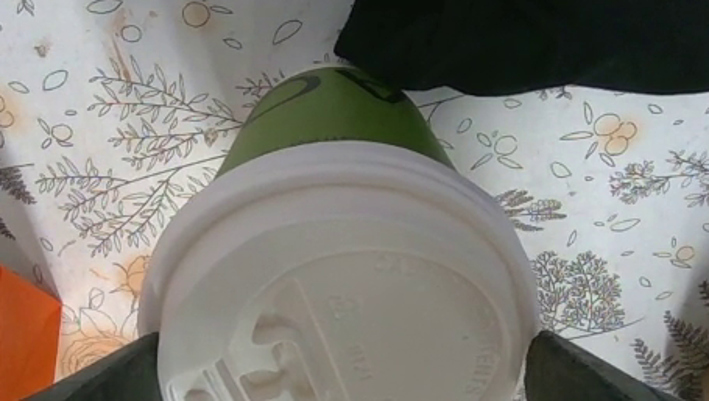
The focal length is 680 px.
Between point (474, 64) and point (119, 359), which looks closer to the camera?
point (119, 359)

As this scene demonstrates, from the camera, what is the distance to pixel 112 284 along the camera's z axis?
0.270 metres

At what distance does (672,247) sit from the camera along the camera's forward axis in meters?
0.274

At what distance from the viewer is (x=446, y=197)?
13.2 cm

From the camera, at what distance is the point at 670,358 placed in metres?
0.304

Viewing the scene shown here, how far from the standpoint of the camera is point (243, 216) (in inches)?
5.13

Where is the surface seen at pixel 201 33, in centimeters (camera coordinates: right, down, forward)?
(-5.0, -5.4, 22.5)

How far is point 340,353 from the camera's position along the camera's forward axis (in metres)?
0.140

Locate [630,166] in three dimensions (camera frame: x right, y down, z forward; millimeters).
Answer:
(104, -13, 256)

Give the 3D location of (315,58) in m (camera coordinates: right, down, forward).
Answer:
(-0.013, -0.047, 0.231)

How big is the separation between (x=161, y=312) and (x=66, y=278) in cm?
14.9

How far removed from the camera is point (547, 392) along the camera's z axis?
130mm

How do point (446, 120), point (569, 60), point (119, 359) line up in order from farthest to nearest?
point (446, 120) > point (569, 60) > point (119, 359)

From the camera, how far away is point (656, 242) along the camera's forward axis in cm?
27.2

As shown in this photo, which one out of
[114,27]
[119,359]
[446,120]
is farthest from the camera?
[446,120]

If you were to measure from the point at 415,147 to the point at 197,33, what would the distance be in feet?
0.319

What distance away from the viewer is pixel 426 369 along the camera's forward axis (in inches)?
5.66

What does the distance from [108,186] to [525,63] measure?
15.3 centimetres

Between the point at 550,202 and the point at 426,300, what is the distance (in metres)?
0.142

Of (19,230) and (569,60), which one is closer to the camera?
(569,60)

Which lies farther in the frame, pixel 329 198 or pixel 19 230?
pixel 19 230

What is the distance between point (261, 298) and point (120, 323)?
0.557ft

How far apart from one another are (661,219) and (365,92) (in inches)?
5.48
